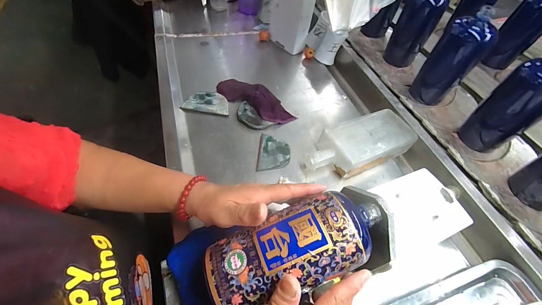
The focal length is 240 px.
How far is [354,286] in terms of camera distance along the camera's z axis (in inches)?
8.82

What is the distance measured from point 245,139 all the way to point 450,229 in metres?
0.363

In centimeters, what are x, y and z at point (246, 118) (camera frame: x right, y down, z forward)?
(-5.1, -6.9, 49.1)

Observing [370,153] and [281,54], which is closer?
[370,153]

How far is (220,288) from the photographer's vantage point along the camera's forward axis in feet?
0.731

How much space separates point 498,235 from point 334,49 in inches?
20.45

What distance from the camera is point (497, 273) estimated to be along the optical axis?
35.0 cm

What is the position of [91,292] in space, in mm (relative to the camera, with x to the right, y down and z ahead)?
(-154, 120, 208)

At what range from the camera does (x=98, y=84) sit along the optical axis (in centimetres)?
130.6

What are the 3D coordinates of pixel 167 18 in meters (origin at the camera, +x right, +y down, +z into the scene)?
(-0.339, -0.440, 0.794)

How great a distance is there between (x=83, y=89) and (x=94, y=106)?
0.102 m

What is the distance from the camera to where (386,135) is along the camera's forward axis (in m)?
0.457

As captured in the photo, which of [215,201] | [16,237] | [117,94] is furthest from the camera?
[117,94]

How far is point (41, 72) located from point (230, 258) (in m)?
1.659

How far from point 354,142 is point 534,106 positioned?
295 mm

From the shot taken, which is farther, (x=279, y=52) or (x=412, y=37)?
(x=279, y=52)

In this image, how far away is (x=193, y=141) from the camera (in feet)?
1.496

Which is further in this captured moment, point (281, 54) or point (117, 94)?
point (117, 94)

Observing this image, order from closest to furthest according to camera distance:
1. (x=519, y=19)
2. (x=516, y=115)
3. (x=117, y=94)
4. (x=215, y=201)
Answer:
(x=215, y=201) → (x=516, y=115) → (x=519, y=19) → (x=117, y=94)

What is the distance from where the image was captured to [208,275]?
22.8cm

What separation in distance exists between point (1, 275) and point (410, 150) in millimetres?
579

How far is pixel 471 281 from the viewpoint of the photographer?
340mm

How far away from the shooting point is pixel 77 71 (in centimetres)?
128.2
